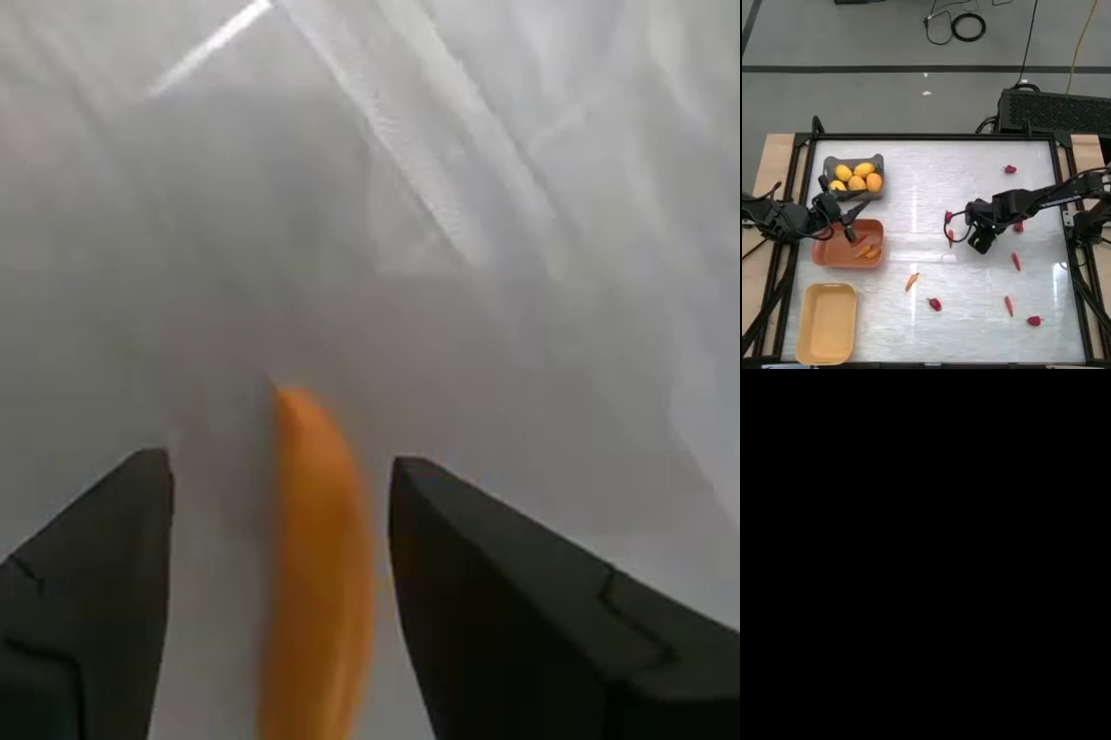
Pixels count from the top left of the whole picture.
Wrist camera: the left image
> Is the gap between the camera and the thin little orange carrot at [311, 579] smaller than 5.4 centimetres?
No
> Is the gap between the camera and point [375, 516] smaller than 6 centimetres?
No
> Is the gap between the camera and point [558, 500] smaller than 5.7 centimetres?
No
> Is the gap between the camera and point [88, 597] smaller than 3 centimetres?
No
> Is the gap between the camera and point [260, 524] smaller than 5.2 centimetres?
No
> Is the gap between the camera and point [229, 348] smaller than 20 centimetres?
Yes
